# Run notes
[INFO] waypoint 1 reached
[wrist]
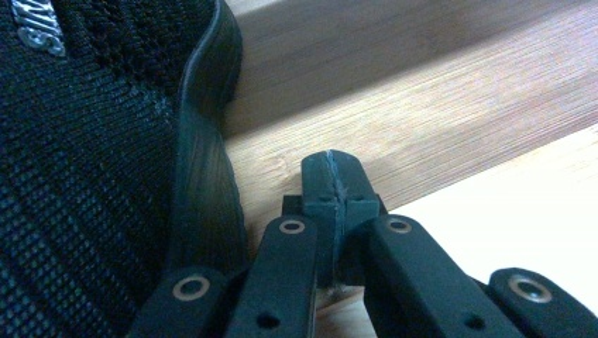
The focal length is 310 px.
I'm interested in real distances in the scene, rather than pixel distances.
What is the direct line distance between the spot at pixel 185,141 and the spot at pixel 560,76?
15.2 cm
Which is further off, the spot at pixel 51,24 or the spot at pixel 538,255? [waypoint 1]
The spot at pixel 538,255
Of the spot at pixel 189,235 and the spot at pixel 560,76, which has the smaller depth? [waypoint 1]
The spot at pixel 189,235
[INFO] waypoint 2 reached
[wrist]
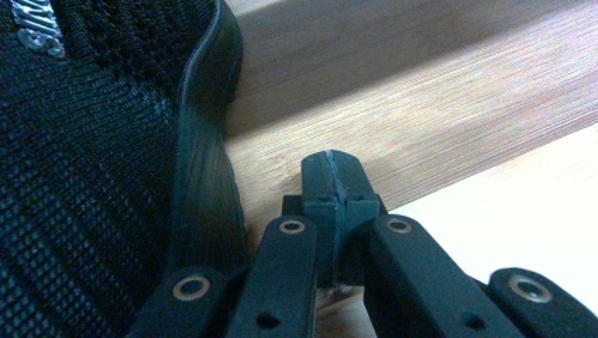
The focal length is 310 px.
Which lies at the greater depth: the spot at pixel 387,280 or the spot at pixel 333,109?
The spot at pixel 333,109
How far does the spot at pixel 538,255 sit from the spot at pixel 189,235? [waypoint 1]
10.5 cm
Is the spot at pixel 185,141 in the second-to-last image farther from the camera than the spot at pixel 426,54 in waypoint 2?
No
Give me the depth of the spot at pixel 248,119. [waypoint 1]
14.3 cm
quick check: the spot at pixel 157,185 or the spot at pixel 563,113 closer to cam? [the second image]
The spot at pixel 157,185
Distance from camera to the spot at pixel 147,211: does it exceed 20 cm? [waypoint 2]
No
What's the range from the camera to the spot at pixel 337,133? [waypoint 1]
13.1 cm
